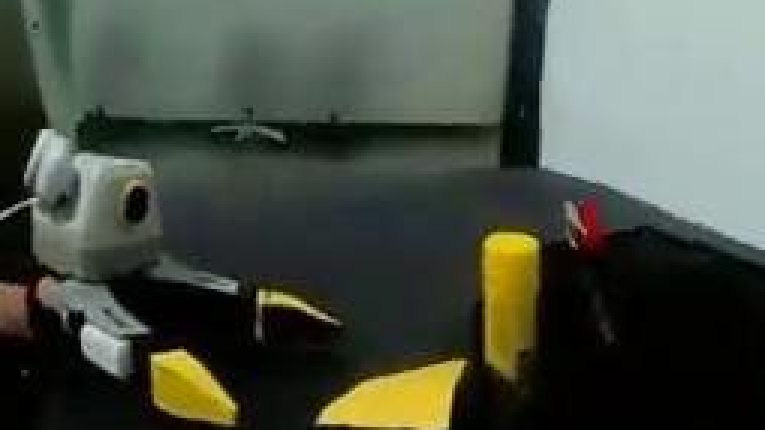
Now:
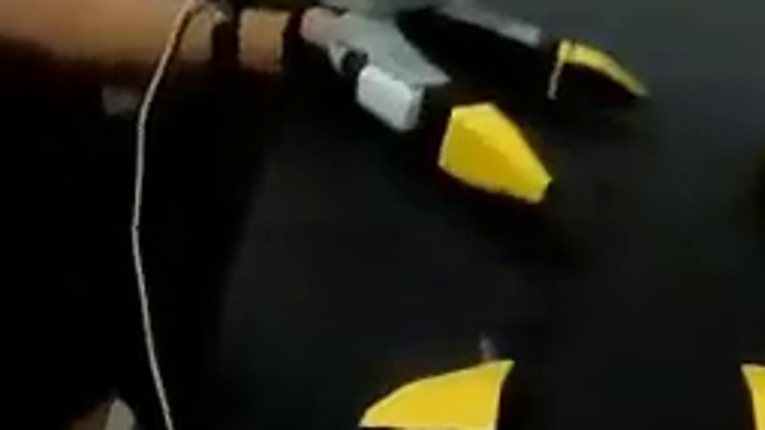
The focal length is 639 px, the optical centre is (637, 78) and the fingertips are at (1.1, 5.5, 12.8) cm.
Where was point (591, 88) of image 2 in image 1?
[293, 326]
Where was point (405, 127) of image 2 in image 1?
[122, 374]
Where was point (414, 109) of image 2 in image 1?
[125, 357]
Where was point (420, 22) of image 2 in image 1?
[129, 283]
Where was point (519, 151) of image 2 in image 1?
[210, 385]
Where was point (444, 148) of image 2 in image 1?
[154, 389]
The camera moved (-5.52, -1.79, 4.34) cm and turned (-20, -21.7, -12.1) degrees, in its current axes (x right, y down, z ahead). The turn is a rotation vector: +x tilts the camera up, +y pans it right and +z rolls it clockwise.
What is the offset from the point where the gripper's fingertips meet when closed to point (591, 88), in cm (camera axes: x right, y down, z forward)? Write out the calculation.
Same point in image 1: (293, 326)
Lens distortion: too large to triangulate
Depth by eye ≈ 37.0 cm
Right of the camera = (x − centre x) × depth ÷ focal length = (591 − 637) × 37.0 ÷ 639 = -2.7 cm
Down from the camera = (y − centre y) × depth ÷ focal length = (88 − 78) × 37.0 ÷ 639 = 0.6 cm
From the fingertips = (right, down, depth) − fingertips = (-2.7, 0.6, 37.0) − (1.1, 5.5, 12.8) = (-3.8, -4.9, 24.2) cm
Between the fingers? no
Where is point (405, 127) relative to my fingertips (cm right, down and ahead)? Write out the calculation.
Same point in image 1: (122, 374)
Lens distortion: too large to triangulate
Depth by eye ≈ 25.8 cm
Right of the camera ≈ -9.9 cm
Down from the camera ≈ 2.1 cm
From the fingertips = (right, down, depth) − fingertips = (-9.9, 2.1, 25.8) − (1.1, 5.5, 12.8) = (-11.0, -3.4, 13.0) cm
Between the fingers? no
